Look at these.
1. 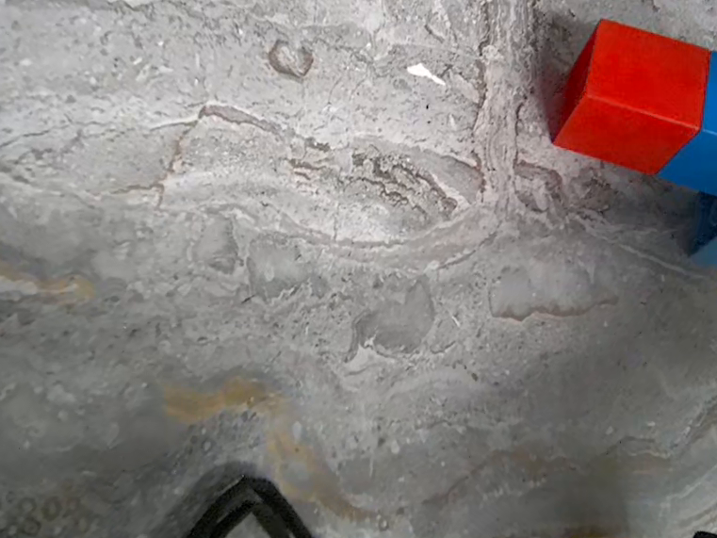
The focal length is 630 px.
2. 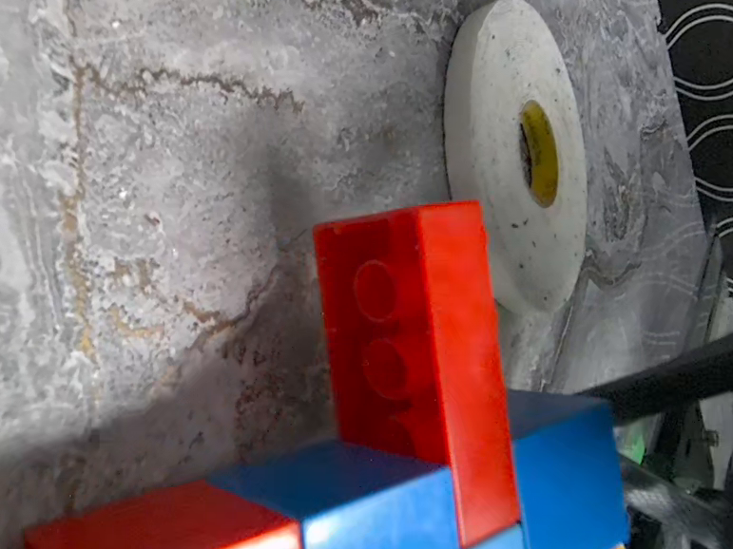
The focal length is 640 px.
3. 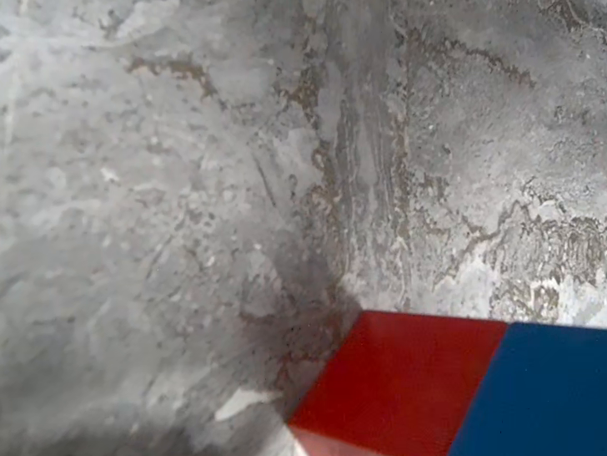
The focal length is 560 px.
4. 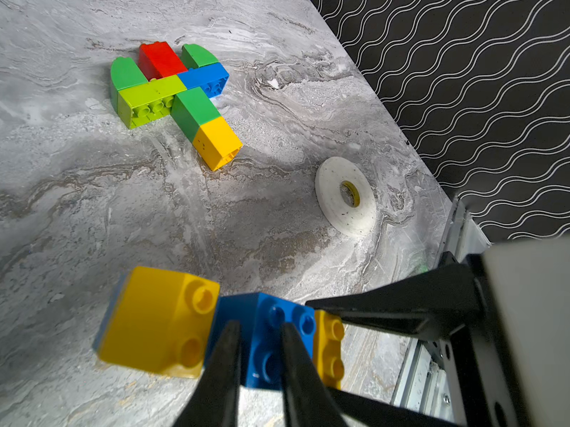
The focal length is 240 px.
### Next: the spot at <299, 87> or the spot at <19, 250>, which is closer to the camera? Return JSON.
{"value": "spot at <19, 250>"}

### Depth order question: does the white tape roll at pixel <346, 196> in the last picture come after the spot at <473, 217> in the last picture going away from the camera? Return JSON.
{"value": false}

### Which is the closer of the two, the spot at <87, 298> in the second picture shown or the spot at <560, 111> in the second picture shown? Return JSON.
{"value": "spot at <87, 298> in the second picture shown"}

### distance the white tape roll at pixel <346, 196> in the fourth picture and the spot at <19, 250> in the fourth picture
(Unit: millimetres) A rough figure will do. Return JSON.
{"value_mm": 364}

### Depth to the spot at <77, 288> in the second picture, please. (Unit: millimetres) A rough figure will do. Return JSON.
{"value_mm": 115}

